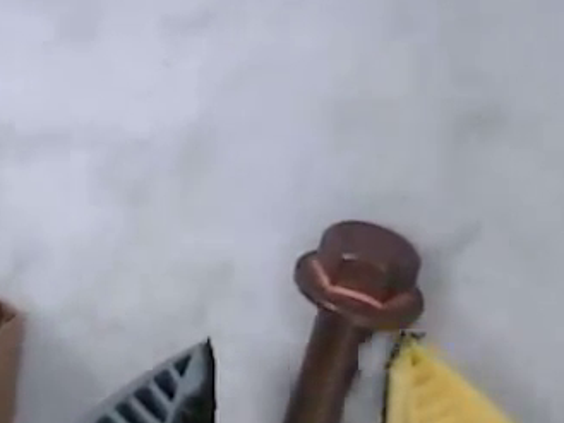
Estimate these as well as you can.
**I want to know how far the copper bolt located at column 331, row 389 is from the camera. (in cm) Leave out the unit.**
13.2

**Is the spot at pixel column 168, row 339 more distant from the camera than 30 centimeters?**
No.

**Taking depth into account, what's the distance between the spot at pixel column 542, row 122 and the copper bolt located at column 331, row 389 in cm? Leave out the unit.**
5.6

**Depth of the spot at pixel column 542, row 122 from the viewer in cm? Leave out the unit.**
12.5

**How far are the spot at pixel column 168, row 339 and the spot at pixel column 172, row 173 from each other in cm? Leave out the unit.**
3.2

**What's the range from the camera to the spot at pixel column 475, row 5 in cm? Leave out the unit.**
12.3

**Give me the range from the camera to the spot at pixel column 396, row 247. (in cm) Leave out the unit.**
12.6

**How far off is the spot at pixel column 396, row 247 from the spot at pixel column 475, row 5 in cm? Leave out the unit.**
4.0

